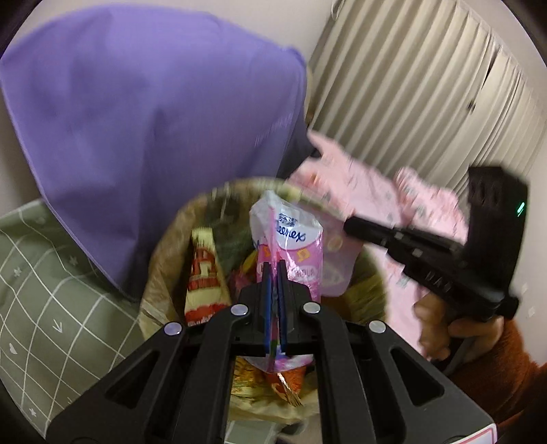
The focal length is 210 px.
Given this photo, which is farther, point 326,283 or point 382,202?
point 382,202

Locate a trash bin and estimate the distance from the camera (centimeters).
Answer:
[171,239], 14.7 centimeters

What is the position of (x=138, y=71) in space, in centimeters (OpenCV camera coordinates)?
(-13.4, -15.1, 14.1)

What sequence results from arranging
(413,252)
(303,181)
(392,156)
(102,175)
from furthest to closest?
1. (392,156)
2. (303,181)
3. (102,175)
4. (413,252)

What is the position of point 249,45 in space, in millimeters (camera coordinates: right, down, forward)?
(-46, -378, 336)

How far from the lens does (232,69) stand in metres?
0.28

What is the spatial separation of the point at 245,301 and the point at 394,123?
202.0cm

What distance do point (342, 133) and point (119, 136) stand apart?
1.92 meters

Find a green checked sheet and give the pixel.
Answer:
(41, 290)

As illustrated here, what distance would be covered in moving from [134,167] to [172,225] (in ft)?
0.29

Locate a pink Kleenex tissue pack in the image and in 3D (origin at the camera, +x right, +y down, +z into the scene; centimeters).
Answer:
(290, 235), at (1.3, 1.1, 13.8)

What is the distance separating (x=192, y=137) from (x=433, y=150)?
2147 mm

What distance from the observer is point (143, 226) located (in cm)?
21.3

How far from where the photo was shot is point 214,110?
273 mm

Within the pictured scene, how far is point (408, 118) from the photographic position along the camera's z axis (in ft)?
4.66

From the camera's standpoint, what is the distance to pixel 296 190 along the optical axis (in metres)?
0.22

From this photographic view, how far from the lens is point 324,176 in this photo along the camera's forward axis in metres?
0.96

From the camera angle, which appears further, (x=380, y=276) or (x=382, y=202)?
(x=382, y=202)

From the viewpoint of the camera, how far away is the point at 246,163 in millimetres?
496

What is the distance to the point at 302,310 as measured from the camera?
0.240 ft

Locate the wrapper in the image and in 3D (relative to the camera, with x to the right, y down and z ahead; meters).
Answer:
(336, 269), at (0.060, 0.046, 0.179)
